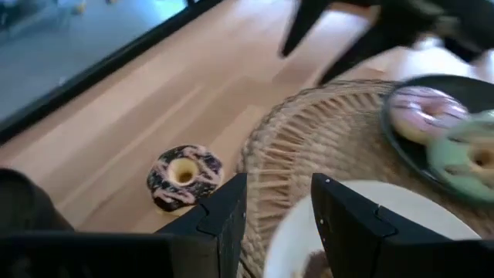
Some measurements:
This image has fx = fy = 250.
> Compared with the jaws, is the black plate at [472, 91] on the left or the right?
right
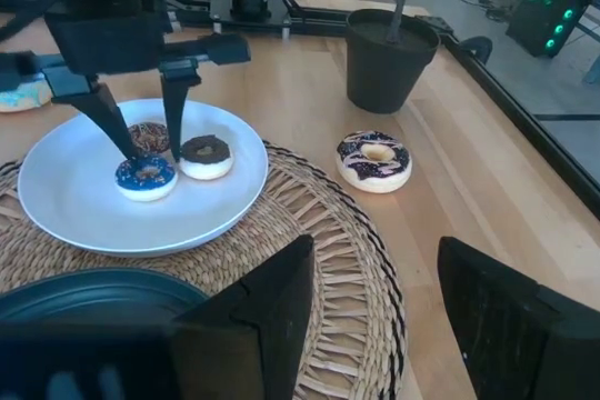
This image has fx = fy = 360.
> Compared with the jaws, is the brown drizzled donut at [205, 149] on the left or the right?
left
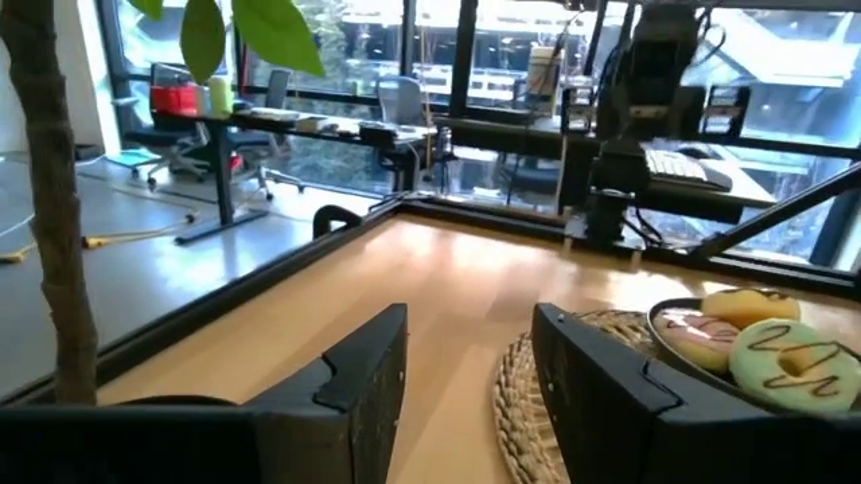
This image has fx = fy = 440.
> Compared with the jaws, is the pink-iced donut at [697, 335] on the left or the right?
right
